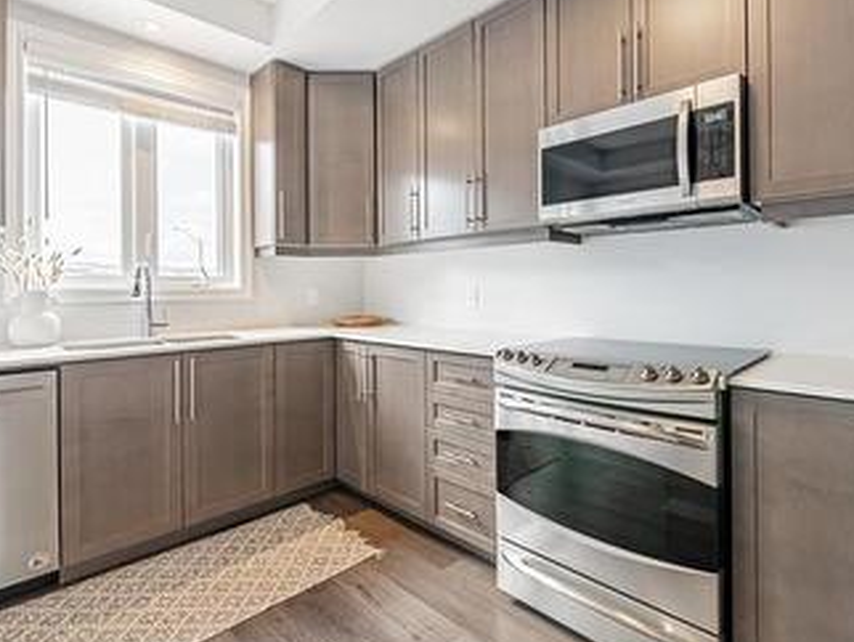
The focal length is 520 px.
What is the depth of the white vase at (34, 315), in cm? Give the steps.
Edge pixels: (34, 290), (34, 346)
Physical span ≈ 24.5 cm
Apparent span = 346 - 290 = 56 px
Distance = focal length × physical span / apparent span = 520 × 24.5 / 56 = 227.5 cm
